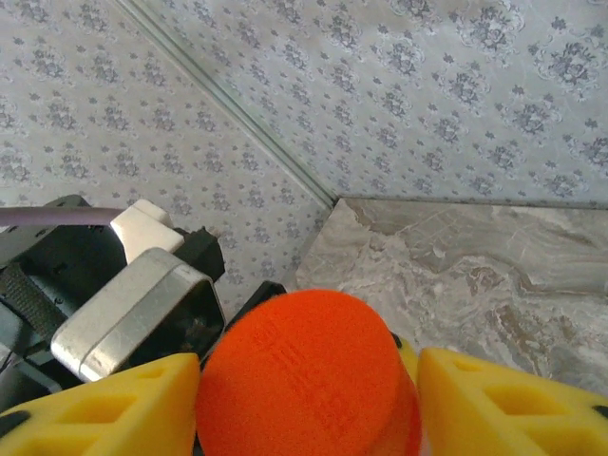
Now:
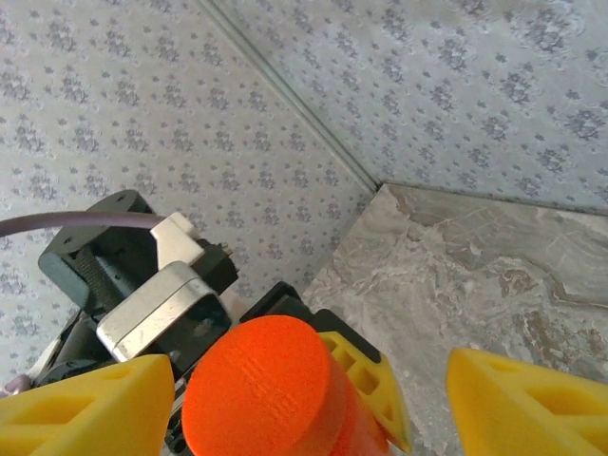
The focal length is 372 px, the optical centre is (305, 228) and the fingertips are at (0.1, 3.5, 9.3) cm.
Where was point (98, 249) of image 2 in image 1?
[31, 265]
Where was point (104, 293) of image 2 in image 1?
[43, 319]
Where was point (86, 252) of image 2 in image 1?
[15, 270]
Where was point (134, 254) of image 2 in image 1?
[78, 270]
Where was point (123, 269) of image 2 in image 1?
[65, 290]
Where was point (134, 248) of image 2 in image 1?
[78, 263]
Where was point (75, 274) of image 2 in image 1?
[0, 302]
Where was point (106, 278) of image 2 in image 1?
[45, 300]
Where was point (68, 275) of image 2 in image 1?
out of view
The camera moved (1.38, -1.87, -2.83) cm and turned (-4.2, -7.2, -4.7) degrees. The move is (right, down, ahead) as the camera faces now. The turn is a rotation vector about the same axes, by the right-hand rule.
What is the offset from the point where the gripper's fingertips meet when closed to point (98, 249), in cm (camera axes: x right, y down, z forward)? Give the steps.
Match in image 1: (31, 265)
Lens distortion: small
Without the rotation = (31, 265) rotated by (4.2, 7.2, 4.7) degrees = (97, 217)
Shift in y = 217 − 249 = -32 px
Pixels from centre = 217 − 228 = -11 px
Depth = (focal length × move down − pixels from centre × move ahead) ÷ shift = (372 × (-1.87) − (-11) × (-2.83)) ÷ (-32) = (-695.64 − 31.13) ÷ (-32) = -726.77 ÷ (-32) = 22.7 cm
Right of the camera = (x − centre x) × depth ÷ focal length = (98 − 305) × 22.7 ÷ 372 = -12.6 cm
Down from the camera = (y − centre y) × depth ÷ focal length = (249 − 228) × 22.7 ÷ 372 = 1.3 cm
Offset = (right, down, depth) − fingertips = (-12.6, 1.3, 22.7) − (0.1, 3.5, 9.3) = (-12.7, -2.2, 13.4) cm
Between the fingers? no
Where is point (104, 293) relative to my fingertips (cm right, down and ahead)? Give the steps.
Match in image 1: (43, 319)
Lens distortion: small
Without the rotation = (43, 319) rotated by (4.2, 7.2, 4.7) degrees = (105, 267)
Shift in y = 267 − 293 = -26 px
Pixels from centre = 267 − 228 = 39 px
Depth = (focal length × move down − pixels from centre × move ahead) ÷ shift = (372 × (-1.87) − 39 × (-2.83)) ÷ (-26) = (-695.64 − (-110.37)) ÷ (-26) = -585.27 ÷ (-26) = 22.5 cm
Right of the camera = (x − centre x) × depth ÷ focal length = (104 − 305) × 22.5 ÷ 372 = -12.2 cm
Down from the camera = (y − centre y) × depth ÷ focal length = (293 − 228) × 22.5 ÷ 372 = 3.9 cm
Offset = (right, down, depth) − fingertips = (-12.2, 3.9, 22.5) − (0.1, 3.5, 9.3) = (-12.3, 0.4, 13.2) cm
Between the fingers? no
